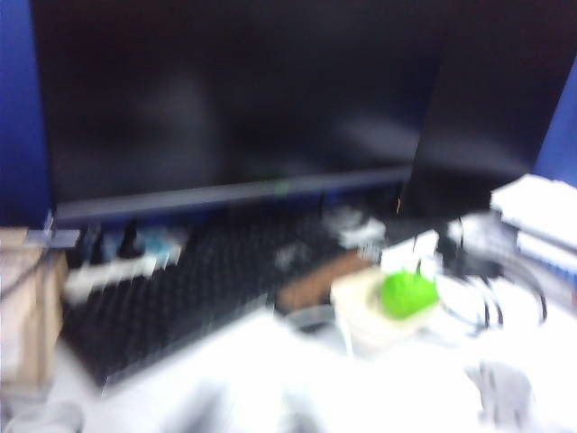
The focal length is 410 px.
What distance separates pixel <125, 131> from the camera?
482mm
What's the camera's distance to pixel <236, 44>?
506mm
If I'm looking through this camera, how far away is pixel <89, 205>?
491mm
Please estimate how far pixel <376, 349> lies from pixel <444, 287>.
233mm
